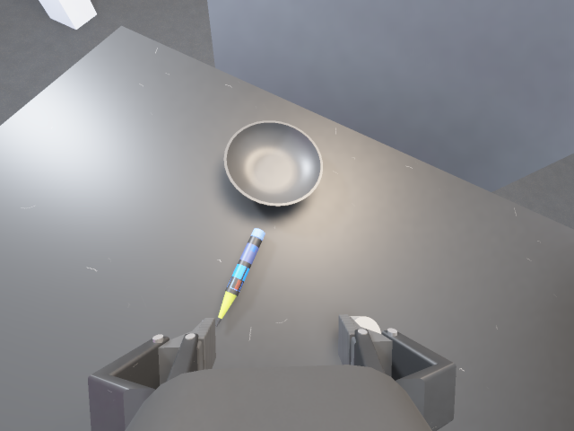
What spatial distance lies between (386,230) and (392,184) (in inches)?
2.79

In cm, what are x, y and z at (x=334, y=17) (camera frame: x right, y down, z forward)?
(9.1, -38.2, 47.0)

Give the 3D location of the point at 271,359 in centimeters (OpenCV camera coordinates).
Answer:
(-1.5, 14.1, 23.9)

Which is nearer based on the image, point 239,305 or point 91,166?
point 239,305

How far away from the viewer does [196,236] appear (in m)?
0.27

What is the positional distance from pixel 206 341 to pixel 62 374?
0.19 metres

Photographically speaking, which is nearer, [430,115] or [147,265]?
[147,265]

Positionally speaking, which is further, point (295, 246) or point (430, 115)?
point (430, 115)

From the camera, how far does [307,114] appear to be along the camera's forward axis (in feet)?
1.18

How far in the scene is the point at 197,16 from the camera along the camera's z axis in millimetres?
1573

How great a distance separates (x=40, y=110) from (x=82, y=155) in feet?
0.28

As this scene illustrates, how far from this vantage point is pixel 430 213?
0.33 m

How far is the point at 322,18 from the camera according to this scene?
47.9cm

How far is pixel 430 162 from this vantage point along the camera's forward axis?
2.218 feet

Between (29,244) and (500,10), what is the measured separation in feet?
2.28

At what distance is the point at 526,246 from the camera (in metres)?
0.34

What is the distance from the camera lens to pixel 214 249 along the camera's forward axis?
0.27 metres
